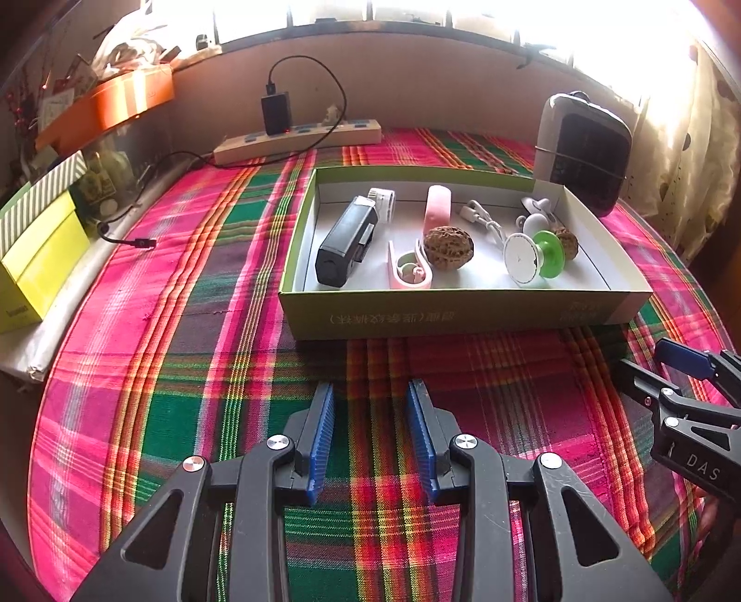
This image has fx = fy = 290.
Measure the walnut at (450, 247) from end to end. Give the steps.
True size: about 3.1 cm
Edge pixels: (423, 247), (473, 247)
Size in pixels = 473 - 423 = 50 px
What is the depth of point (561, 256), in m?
0.154
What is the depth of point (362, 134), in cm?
34.8
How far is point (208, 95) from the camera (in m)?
0.334
